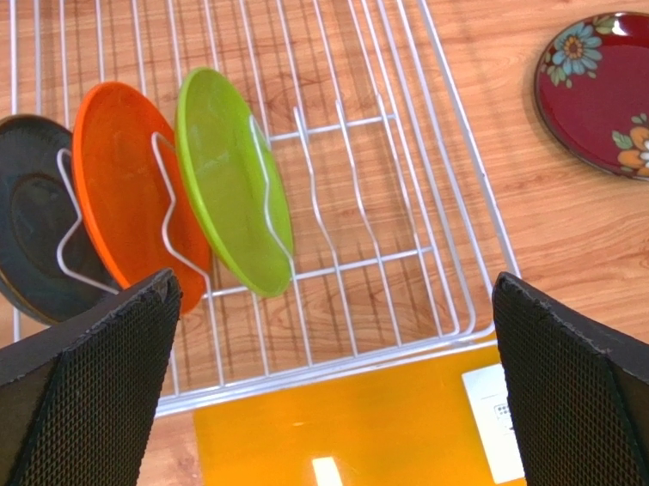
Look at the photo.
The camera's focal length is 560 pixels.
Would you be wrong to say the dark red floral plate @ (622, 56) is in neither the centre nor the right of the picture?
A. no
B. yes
B

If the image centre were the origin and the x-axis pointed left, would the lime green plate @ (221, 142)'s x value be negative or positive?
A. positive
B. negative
A

